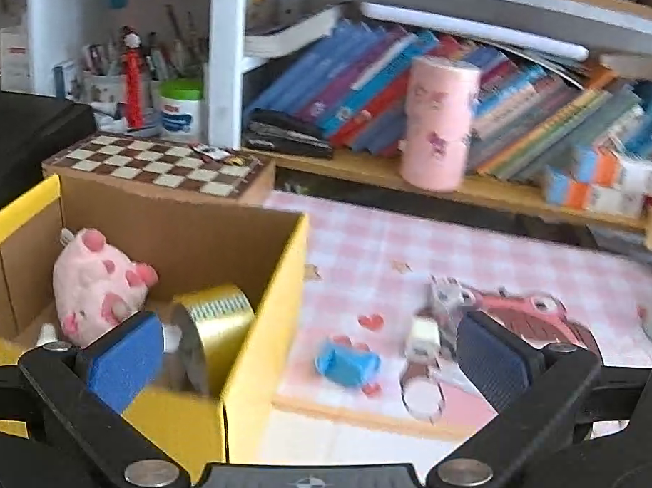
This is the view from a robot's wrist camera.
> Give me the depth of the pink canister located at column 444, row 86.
I'd say 620 mm.
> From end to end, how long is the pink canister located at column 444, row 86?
Roughly 167 mm.
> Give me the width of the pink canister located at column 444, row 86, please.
Around 80 mm across.
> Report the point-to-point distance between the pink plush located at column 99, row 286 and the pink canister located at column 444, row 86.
Just about 448 mm.
